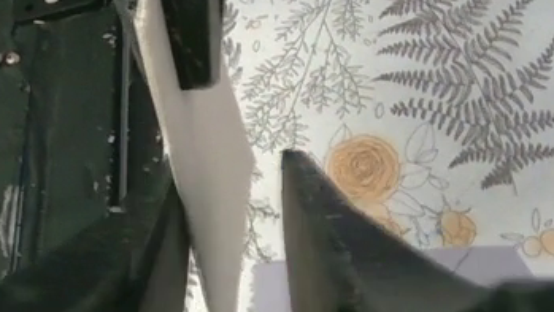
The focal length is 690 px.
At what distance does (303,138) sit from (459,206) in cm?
9.1

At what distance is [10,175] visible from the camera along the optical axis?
0.424 m

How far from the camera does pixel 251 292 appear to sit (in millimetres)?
362

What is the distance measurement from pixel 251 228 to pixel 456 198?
0.107 meters

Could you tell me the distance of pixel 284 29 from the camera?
423 millimetres

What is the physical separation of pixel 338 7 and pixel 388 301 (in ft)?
1.202

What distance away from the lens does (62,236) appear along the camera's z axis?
0.401 m

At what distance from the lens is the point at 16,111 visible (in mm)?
443

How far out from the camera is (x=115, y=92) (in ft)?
1.425

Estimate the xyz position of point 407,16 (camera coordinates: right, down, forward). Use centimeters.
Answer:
(7.7, -8.3, 40.6)

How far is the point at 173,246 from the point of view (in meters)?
0.112

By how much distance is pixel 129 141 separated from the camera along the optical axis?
42.0 centimetres

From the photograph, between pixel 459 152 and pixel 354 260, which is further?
pixel 459 152

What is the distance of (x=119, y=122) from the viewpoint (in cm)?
42.5

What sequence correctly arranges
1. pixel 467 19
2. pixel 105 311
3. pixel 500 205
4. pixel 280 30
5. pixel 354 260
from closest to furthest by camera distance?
pixel 105 311 → pixel 354 260 → pixel 500 205 → pixel 467 19 → pixel 280 30

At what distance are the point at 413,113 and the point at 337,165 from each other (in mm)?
51

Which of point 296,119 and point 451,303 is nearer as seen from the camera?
point 451,303

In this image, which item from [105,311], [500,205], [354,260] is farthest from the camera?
[500,205]

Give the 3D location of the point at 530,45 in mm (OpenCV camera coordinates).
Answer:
(139, -62, 380)

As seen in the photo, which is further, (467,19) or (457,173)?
(467,19)

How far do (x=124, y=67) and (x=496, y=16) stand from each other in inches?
9.13

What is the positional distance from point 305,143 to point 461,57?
100 mm

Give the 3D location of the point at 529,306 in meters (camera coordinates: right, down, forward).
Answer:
(0.012, 0.007, 0.034)
